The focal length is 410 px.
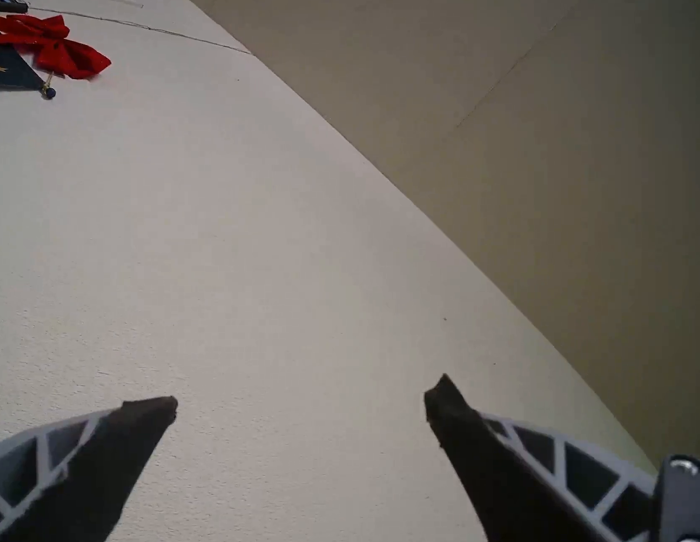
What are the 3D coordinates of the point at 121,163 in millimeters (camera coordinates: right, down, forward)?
(-413, -204, 697)

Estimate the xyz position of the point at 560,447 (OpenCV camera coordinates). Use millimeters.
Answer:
(44, 36, 82)

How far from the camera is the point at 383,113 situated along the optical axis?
1.808 m

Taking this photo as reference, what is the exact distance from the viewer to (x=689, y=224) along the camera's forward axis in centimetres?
154.7

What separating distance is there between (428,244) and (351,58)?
0.888 m

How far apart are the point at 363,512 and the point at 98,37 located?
1277 millimetres

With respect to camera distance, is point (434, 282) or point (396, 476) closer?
point (396, 476)

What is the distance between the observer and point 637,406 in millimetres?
1819

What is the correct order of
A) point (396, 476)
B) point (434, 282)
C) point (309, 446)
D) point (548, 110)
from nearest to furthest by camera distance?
1. point (309, 446)
2. point (396, 476)
3. point (434, 282)
4. point (548, 110)

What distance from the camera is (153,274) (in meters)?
0.572

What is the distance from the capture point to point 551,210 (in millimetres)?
1717

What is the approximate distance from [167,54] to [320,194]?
0.659m

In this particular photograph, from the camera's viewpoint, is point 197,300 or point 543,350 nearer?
point 197,300

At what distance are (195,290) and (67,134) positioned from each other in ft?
1.237

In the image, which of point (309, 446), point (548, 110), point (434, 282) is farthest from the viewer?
point (548, 110)

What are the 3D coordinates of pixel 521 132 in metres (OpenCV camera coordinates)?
(0.692, -0.560, 1.664)

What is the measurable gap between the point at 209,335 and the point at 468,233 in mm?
1497

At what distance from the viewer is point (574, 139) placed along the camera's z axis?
1609 millimetres

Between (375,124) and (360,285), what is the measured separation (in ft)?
3.540

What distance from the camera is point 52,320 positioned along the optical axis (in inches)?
16.41

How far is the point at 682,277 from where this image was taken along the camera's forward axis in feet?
5.282

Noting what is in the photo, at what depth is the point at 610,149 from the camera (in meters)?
1.576
